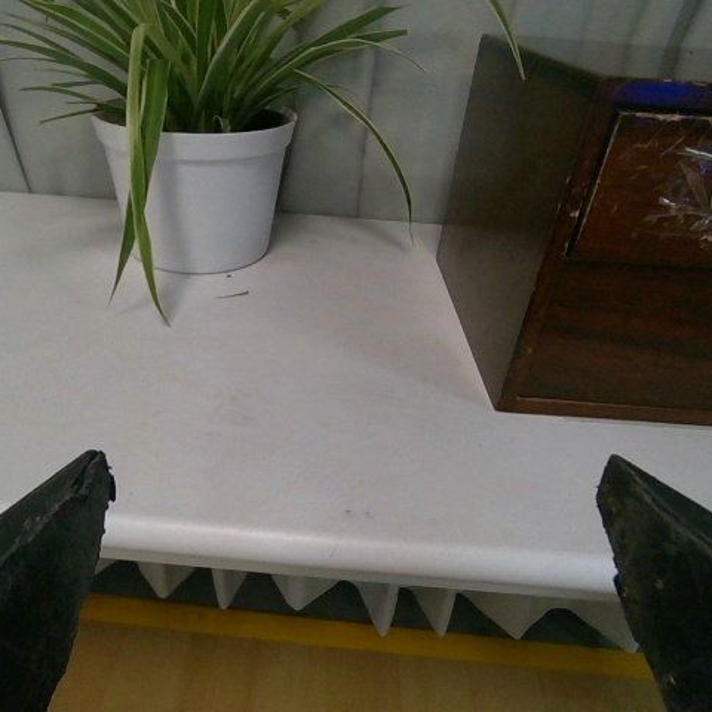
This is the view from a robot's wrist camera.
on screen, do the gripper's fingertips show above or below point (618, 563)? In the image, the gripper's fingertips are above point (618, 563).
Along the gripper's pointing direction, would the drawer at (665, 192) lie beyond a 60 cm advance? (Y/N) N.
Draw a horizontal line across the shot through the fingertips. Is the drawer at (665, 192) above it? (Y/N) Y.
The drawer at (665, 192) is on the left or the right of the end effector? The answer is right.
